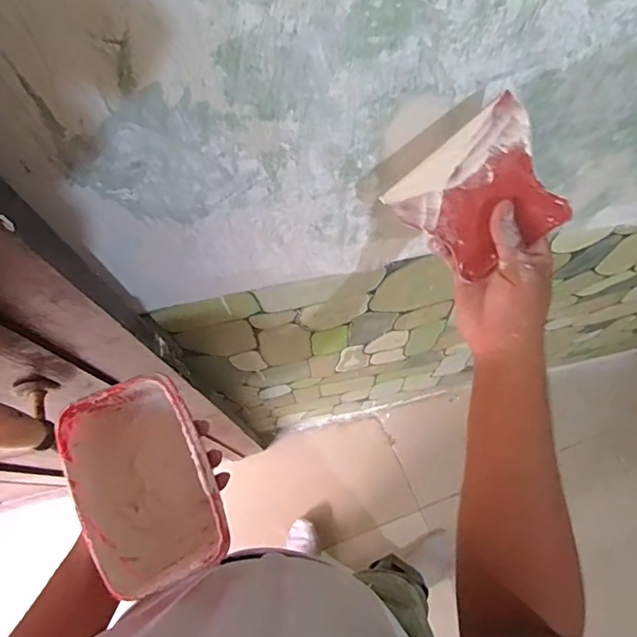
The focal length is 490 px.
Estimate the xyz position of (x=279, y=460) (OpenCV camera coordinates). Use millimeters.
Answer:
(-120, 434, 1501)

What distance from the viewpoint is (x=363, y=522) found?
142.6 cm

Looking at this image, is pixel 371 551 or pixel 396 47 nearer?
pixel 396 47

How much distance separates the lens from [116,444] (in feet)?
1.44

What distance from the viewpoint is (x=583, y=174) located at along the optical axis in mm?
543

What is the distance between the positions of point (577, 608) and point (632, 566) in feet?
4.27

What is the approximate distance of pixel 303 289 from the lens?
2.161ft

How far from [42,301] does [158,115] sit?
0.16 metres

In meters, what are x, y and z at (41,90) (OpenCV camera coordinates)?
(-0.173, -0.142, 0.307)

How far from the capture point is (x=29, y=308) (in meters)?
0.38

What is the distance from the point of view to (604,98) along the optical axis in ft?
1.42

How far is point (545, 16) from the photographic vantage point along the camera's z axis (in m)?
0.34

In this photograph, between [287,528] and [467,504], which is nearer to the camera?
[467,504]

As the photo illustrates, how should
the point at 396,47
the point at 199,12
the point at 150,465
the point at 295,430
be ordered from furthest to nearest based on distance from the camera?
the point at 295,430
the point at 150,465
the point at 396,47
the point at 199,12

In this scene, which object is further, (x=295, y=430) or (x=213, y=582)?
(x=295, y=430)

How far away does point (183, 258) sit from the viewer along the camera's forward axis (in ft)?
1.73

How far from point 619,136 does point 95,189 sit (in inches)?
19.56

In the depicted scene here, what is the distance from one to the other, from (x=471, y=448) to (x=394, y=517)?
110.9cm

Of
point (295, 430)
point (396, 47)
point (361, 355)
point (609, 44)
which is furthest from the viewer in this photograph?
point (295, 430)

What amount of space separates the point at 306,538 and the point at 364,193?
111.9cm

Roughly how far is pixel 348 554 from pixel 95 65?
4.451 ft

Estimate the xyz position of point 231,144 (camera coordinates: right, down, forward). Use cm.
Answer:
(-6.9, -13.7, 38.6)

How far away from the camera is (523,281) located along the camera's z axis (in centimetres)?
36.2
